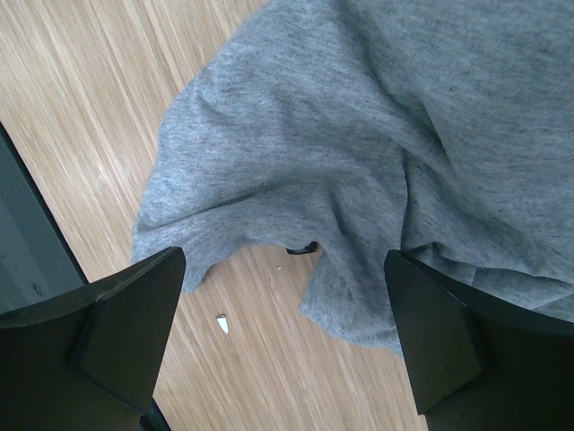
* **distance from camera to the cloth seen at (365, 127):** 151 mm
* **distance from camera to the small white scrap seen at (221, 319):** 231 mm
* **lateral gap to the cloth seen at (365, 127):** 36 mm right
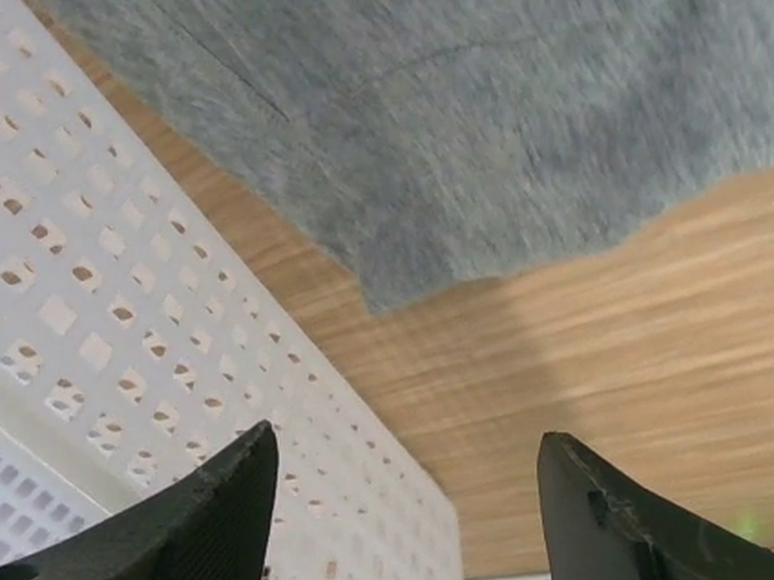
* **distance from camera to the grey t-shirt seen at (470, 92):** 168 mm
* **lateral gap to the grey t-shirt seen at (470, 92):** 14 mm right
